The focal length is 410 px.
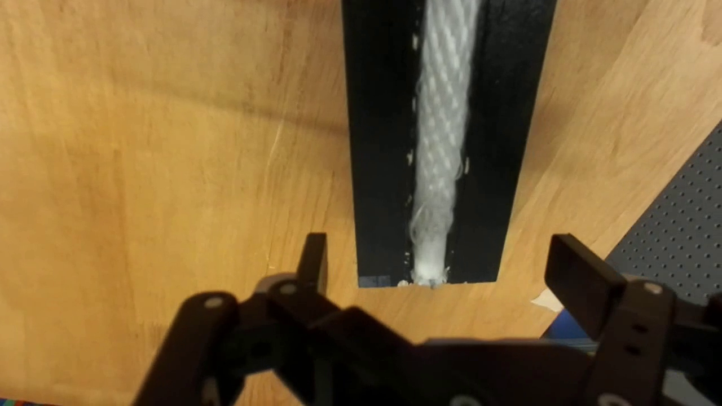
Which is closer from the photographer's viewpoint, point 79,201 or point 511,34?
point 511,34

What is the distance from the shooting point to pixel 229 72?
20.1 cm

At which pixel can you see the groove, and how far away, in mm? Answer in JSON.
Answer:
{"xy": [410, 248], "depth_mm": 183}

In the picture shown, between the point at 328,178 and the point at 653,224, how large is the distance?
2.949 feet

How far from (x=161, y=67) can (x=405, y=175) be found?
13.1 cm

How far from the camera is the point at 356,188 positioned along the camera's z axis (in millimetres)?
173

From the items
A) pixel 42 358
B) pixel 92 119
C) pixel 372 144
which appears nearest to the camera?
pixel 372 144

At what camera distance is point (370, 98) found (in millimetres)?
149

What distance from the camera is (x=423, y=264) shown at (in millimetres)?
177

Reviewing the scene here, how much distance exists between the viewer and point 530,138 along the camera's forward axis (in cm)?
22.0

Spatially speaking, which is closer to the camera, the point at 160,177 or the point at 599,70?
the point at 599,70

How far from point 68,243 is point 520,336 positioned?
12.74 inches

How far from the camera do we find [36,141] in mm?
224

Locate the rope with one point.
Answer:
(443, 113)

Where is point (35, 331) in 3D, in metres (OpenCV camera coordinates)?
(-0.253, 0.098, 0.321)

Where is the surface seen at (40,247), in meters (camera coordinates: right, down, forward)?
(-0.210, 0.028, 0.269)

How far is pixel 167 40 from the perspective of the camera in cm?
19.2

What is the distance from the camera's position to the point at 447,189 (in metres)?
0.159

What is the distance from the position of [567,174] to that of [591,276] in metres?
0.117
